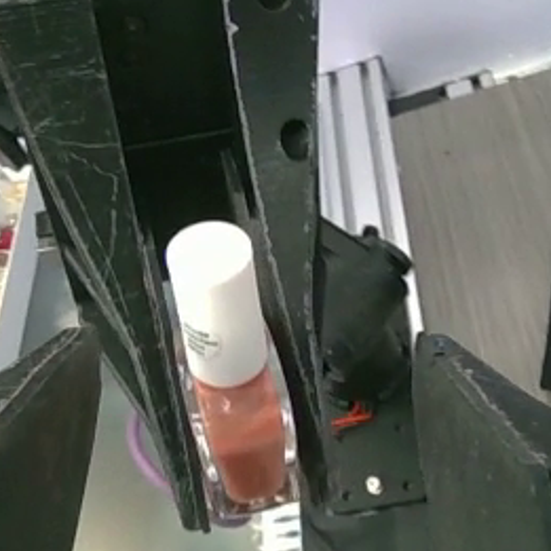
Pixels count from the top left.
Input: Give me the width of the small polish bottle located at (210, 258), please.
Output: 16 mm.
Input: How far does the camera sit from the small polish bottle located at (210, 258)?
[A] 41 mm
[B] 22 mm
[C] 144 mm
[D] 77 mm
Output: C
